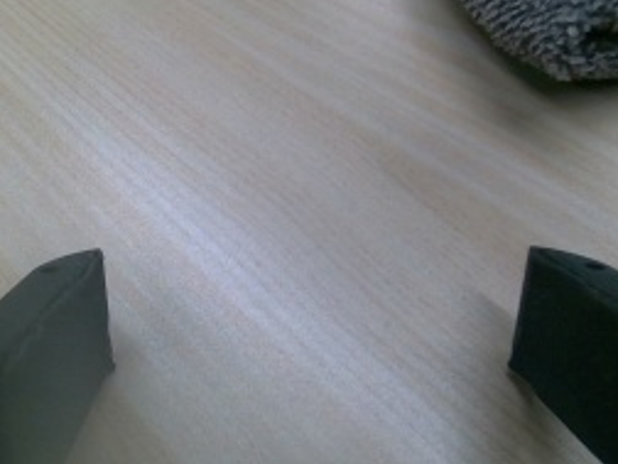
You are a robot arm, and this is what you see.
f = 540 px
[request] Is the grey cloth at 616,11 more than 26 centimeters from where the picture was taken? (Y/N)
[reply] N.
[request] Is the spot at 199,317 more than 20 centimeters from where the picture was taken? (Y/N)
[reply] N.
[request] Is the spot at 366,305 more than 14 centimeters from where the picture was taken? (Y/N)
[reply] N.
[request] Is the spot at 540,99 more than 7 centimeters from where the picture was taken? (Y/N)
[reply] Y.
